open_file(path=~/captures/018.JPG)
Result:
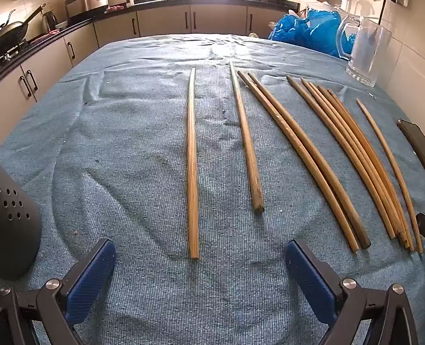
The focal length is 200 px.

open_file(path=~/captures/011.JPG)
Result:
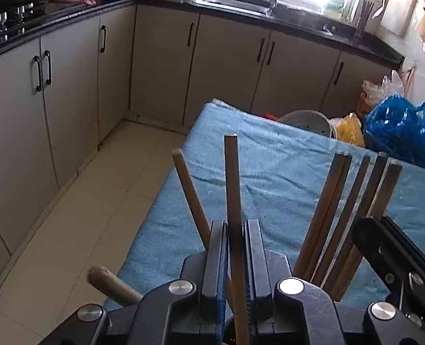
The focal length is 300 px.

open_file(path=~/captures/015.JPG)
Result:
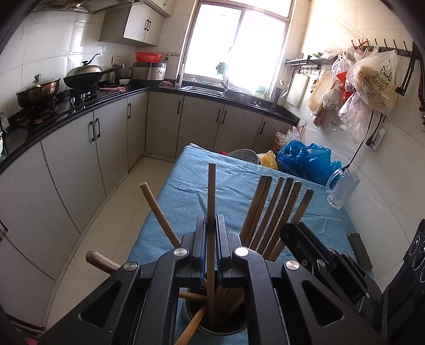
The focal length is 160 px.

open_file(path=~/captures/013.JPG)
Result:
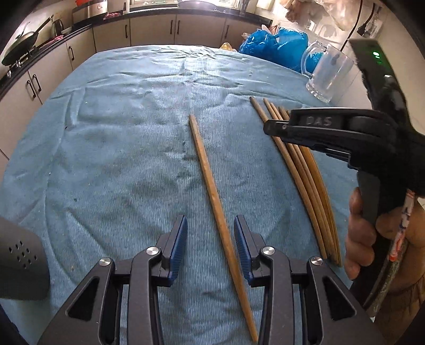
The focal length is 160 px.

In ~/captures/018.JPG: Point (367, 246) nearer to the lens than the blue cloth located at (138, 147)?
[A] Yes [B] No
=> A
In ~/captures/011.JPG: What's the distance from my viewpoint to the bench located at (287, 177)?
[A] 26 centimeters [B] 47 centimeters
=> B
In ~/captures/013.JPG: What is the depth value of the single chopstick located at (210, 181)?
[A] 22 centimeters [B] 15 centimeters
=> B
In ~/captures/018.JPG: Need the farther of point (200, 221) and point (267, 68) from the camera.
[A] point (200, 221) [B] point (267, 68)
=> B
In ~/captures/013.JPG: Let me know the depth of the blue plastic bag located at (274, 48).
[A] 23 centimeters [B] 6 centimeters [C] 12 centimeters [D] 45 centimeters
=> D
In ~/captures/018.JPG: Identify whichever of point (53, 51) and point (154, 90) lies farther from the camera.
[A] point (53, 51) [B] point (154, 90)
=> A
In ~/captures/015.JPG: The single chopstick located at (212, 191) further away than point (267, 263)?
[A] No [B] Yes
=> B
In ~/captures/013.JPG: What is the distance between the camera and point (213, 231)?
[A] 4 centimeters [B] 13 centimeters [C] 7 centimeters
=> B
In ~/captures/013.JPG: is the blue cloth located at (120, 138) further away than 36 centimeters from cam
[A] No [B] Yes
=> A
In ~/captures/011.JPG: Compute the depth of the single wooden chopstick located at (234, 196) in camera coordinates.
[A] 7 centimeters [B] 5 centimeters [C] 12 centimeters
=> C
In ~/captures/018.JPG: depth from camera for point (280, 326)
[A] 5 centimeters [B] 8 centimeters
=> B
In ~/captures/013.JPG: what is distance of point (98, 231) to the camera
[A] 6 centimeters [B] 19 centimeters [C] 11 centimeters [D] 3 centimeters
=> C
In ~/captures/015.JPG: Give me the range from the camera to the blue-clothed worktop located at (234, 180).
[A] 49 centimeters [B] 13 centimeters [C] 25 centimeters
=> A
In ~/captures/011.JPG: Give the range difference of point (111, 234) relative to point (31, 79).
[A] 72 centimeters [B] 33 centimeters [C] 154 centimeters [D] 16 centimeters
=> B
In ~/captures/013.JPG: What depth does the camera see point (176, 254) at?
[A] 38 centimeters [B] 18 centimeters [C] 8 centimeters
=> C
